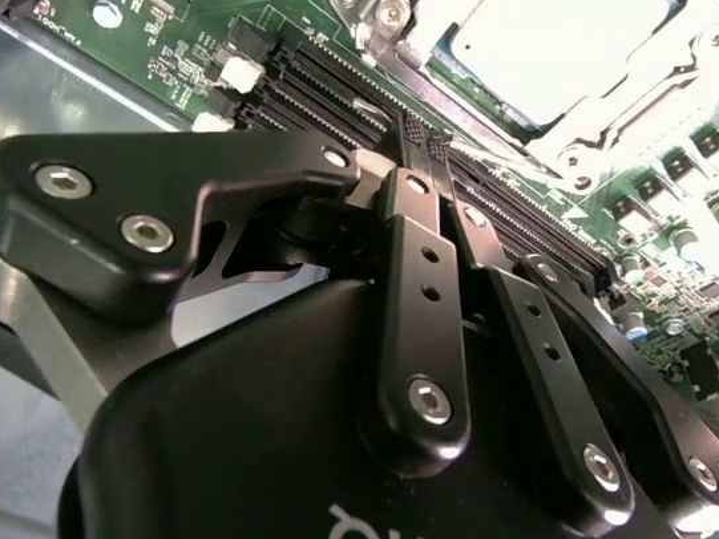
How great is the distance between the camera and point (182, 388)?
0.063 meters

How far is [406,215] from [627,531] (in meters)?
0.067

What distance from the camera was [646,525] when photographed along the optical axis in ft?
0.267

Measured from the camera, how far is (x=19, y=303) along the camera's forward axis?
75 millimetres

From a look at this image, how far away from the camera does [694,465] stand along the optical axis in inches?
3.58

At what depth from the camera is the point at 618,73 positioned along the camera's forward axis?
5.49 inches

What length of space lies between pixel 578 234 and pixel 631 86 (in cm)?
5.7

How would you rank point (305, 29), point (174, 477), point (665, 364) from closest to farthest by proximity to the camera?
point (174, 477) → point (305, 29) → point (665, 364)

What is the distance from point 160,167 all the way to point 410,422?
0.057 meters

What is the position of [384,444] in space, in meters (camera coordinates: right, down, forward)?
(0.003, 0.022, 0.066)

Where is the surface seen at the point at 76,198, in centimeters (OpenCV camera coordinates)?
(-3.9, -1.0, 7.3)

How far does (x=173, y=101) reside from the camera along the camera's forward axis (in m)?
0.169

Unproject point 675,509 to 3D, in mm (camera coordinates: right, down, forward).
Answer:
(54, 41, 88)

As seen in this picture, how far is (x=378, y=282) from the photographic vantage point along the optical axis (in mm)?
95

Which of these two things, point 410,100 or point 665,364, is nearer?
point 410,100

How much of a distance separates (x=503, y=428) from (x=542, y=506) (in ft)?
0.043

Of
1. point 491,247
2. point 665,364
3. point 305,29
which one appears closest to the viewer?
point 491,247

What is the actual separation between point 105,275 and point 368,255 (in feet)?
0.182

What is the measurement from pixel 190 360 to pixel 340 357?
0.022 meters

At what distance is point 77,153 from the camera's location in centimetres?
8.0

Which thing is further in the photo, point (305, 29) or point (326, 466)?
point (305, 29)

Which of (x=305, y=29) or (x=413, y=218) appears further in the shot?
(x=305, y=29)

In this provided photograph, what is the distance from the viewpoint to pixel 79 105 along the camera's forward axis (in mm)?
152
